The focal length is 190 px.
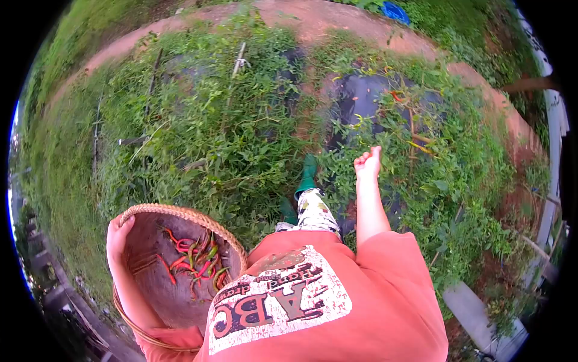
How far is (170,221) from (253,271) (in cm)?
34.5

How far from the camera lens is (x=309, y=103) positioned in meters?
1.096

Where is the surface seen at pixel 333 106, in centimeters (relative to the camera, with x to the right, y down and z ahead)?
(26.8, -45.8, 109.2)

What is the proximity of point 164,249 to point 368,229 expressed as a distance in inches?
23.61

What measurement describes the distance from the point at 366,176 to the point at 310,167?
0.709 meters

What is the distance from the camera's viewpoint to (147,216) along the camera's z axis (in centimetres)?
37.7

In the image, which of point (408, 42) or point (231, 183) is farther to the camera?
point (408, 42)

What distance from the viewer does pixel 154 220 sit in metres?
0.421

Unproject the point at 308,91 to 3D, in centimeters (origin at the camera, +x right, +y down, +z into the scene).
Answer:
(10.9, -55.9, 109.0)

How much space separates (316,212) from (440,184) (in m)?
0.469

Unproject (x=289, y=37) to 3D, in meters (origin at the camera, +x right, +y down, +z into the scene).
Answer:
(-0.013, -0.930, 0.965)

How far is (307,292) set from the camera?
0.216 metres

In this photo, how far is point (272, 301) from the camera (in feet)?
0.680

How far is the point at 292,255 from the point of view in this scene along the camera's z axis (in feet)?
1.033

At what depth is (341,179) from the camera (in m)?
0.805

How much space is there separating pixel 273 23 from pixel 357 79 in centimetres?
68.9

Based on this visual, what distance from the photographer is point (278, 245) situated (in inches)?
17.64

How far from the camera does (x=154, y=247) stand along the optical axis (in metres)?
0.438

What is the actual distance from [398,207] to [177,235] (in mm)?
1147
